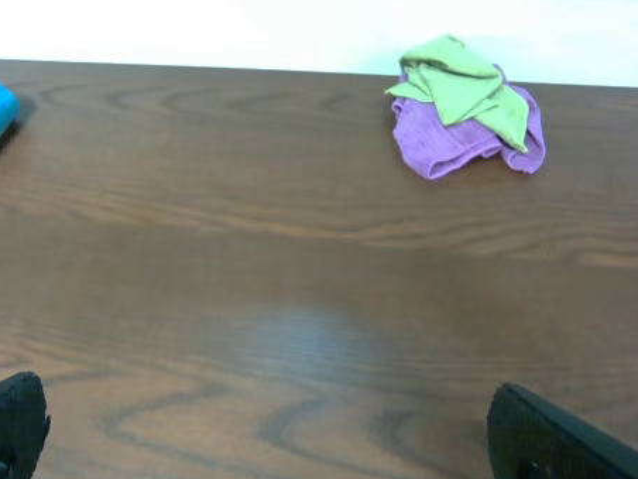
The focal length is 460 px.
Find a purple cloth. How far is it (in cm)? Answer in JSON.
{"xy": [439, 146], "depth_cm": 56.1}
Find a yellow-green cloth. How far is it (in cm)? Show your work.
Pixel: (455, 79)
Endpoints: (403, 55), (526, 124)
Size in pixels = sqrt((526 - 403)^2 + (124 - 55)^2) = 141 px
Actual size: about 19.3 cm
Distance = focal length * actual size / size in pixels = 460 * 19.3 / 141 = 63.0 cm
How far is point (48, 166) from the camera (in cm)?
61.0
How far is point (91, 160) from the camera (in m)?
0.613
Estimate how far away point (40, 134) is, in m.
0.653
